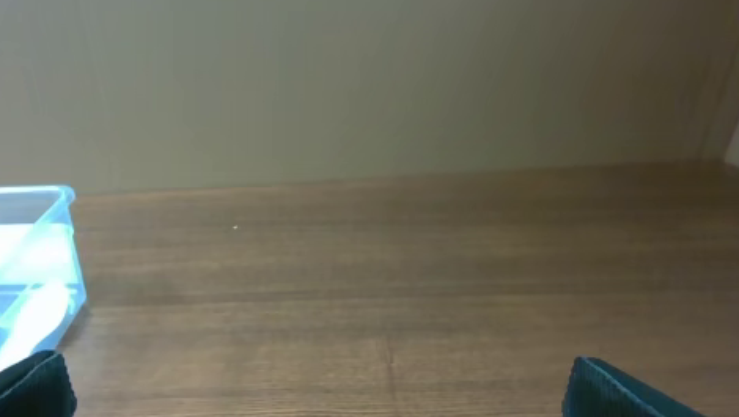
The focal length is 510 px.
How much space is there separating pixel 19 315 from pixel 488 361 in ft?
1.160

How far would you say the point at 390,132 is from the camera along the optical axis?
0.613 m

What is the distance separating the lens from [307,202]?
57.9 cm

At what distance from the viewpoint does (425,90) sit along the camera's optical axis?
594 millimetres

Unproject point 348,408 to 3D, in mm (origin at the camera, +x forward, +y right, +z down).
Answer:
(323, -14, 125)

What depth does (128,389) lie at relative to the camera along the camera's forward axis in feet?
1.082

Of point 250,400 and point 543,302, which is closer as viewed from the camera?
point 250,400

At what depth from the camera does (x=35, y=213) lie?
0.377 meters

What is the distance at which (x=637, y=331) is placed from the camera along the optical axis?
394mm

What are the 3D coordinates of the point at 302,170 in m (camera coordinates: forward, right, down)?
(0.622, -0.083, -0.047)

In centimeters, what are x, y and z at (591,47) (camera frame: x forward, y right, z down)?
(59.7, 25.0, -18.2)

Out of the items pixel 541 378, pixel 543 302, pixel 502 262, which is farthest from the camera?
pixel 502 262

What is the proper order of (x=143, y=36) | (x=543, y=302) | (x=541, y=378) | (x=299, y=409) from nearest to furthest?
(x=299, y=409) → (x=541, y=378) → (x=543, y=302) → (x=143, y=36)

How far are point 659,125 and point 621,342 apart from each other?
378mm

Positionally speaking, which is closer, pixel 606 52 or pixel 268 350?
pixel 268 350

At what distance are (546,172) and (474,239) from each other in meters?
0.201

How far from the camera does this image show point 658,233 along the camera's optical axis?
52.1 centimetres

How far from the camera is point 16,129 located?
546 millimetres

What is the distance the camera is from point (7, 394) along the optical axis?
0.071 metres

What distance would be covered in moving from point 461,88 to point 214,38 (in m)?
0.284

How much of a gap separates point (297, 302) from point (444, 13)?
1.143 ft

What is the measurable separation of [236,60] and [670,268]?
46.5cm

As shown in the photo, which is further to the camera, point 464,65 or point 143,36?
point 464,65
